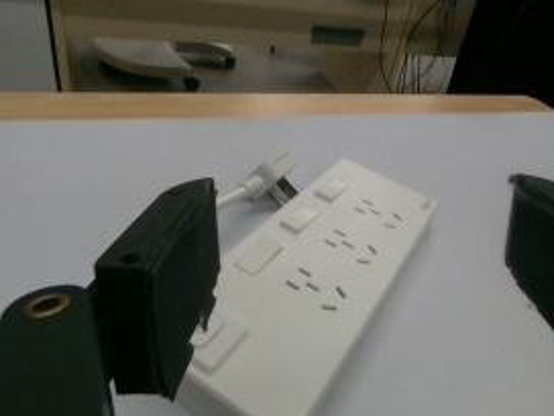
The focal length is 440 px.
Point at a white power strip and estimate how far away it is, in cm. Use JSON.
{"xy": [310, 272], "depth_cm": 25.0}
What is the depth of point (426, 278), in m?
0.302
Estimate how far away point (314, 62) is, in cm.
241.7
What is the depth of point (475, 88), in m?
1.558
